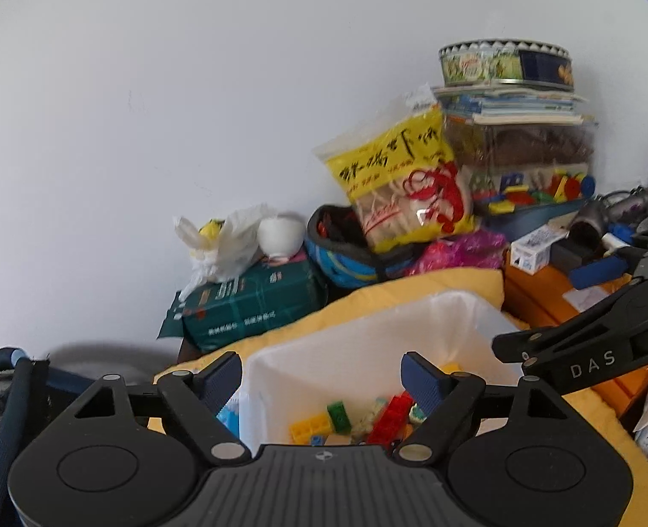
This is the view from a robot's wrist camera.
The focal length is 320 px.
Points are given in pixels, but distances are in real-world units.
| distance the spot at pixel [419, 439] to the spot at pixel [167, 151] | 27.7 inches |
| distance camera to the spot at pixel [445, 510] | 1.6 inches |
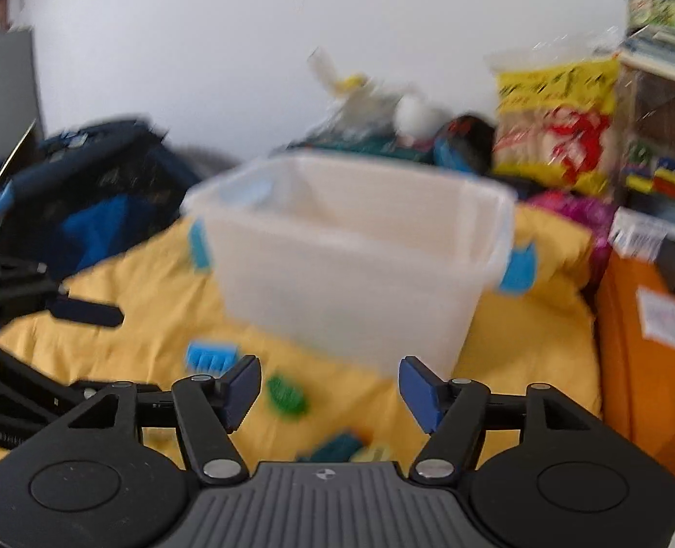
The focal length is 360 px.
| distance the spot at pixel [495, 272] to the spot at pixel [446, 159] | 16.4 inches |
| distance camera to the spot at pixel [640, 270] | 11.2 inches |
